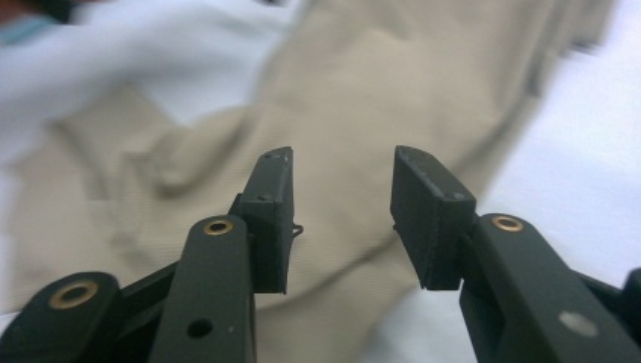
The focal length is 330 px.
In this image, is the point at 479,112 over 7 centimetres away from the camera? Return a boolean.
True
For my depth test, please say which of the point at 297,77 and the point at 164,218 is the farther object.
The point at 297,77 sits farther back.
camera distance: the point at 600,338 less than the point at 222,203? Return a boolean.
True
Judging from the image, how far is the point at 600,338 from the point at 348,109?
Approximately 16.9 centimetres.
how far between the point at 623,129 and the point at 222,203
Around 20.9 centimetres, point to point.
